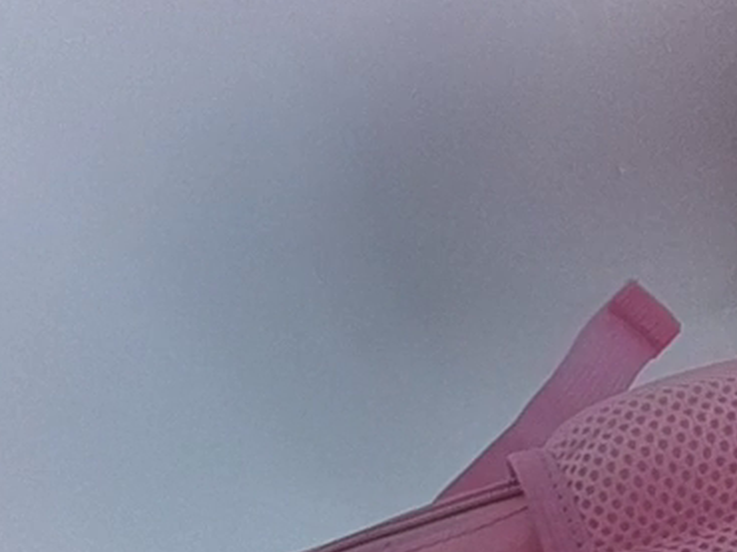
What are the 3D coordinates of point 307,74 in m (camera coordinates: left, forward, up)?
(0.031, 0.336, 0.102)

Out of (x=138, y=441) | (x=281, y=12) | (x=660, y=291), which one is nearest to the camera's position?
(x=281, y=12)

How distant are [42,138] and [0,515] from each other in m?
0.49

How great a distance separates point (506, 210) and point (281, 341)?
181 mm

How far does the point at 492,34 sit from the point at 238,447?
39.7 cm

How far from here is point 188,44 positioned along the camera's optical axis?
1.041 ft

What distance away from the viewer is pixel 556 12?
319mm

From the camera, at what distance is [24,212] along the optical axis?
1.234 feet

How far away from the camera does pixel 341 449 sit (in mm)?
578

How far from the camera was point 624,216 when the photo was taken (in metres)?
0.41

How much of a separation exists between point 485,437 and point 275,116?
0.35 metres

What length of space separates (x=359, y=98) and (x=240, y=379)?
245 millimetres

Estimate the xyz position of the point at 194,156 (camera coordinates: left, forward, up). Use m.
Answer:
(0.095, 0.363, 0.066)

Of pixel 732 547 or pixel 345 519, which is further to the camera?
pixel 345 519

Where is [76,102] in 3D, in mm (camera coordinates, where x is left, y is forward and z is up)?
(152, 331, 93)

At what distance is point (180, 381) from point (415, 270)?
19.9cm

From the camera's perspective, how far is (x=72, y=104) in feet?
1.09

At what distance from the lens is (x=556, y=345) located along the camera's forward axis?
49.9cm

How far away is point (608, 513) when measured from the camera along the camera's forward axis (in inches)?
5.58

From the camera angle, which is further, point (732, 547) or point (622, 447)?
point (622, 447)

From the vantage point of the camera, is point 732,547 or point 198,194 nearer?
point 732,547

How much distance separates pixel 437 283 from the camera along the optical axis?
0.45 m

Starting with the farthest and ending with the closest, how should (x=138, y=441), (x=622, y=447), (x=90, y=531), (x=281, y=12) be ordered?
(x=90, y=531), (x=138, y=441), (x=281, y=12), (x=622, y=447)
